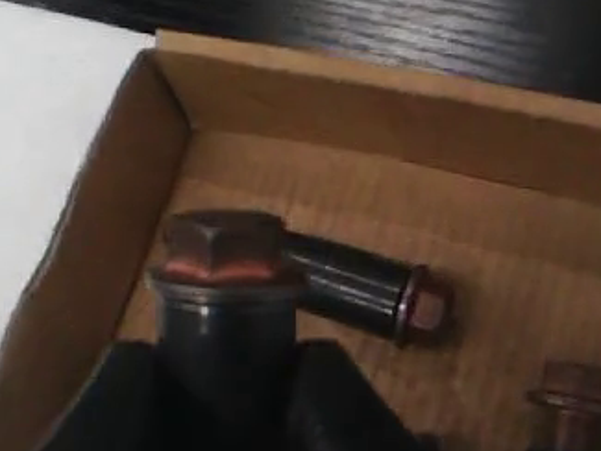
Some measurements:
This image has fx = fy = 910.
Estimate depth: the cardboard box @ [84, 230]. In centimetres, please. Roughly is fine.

The cardboard box @ [84, 230] sits 23 centimetres from the camera.

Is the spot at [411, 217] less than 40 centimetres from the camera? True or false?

true

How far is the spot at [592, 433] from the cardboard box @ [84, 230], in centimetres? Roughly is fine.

The 3D distance between the spot at [592, 433] and the cardboard box @ [84, 230] comes to 13 centimetres.

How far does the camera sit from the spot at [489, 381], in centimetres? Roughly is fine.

The spot at [489, 381] has a depth from the camera of 22 centimetres.

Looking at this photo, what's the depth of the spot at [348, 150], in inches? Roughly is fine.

Looking through the camera, the spot at [348, 150] is about 10 inches away.

